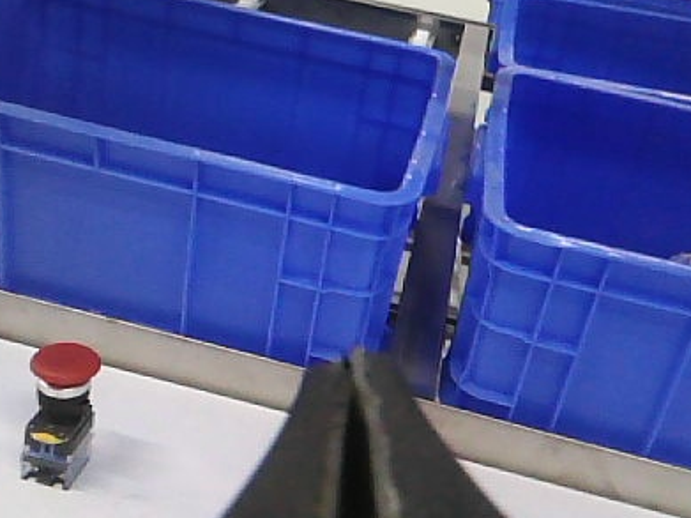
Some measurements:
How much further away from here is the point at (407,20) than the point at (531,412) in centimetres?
approx. 81.2 centimetres
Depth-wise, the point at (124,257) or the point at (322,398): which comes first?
the point at (322,398)
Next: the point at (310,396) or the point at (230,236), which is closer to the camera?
the point at (310,396)
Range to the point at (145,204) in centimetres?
approx. 58.2 centimetres
